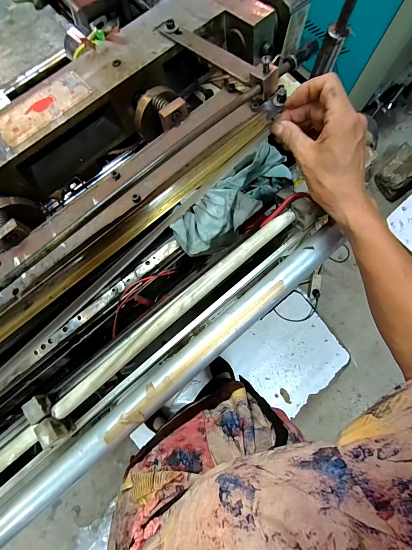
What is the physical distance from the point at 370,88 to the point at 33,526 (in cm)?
251.0

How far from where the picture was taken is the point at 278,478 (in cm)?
23.7

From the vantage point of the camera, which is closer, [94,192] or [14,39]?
[94,192]

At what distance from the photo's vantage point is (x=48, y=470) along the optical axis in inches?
13.38

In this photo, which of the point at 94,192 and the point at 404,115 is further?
the point at 404,115

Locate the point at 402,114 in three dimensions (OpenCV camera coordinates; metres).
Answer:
(1.214, -0.992, 1.724)

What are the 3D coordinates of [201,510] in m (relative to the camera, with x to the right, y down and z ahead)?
(-0.004, 0.196, 0.232)

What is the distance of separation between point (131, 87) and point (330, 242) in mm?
321

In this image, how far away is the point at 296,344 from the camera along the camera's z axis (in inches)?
53.16

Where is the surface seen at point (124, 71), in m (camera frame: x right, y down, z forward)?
(-0.095, -0.237, 0.326)

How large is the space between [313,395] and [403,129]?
64.81 inches

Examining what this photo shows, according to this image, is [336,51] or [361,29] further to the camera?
[361,29]

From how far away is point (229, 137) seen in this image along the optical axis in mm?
295

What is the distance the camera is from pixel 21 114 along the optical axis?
325 millimetres

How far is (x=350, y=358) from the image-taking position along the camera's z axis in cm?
132.8

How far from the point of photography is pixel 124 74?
32.5cm

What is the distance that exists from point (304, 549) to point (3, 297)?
0.314m

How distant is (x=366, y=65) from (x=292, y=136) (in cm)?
135.3

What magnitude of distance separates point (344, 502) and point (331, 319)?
126.5 centimetres

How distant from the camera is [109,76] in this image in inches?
12.86

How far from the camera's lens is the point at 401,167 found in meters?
1.476

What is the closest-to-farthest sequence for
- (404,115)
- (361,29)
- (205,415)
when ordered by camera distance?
(205,415) < (361,29) < (404,115)

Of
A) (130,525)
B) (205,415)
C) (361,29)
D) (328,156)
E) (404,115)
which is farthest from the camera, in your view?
(404,115)
